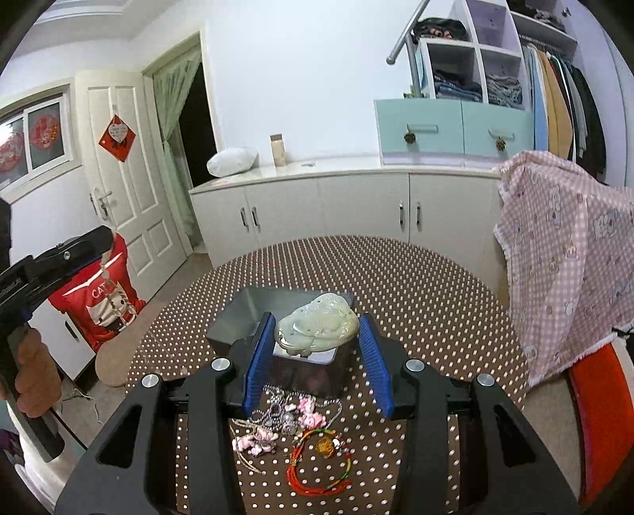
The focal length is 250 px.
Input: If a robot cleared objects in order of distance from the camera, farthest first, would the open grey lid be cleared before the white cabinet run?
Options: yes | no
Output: no
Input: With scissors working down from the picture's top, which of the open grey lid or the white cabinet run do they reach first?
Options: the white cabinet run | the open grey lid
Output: the white cabinet run
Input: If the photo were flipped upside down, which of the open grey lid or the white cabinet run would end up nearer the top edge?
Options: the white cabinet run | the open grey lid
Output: the open grey lid
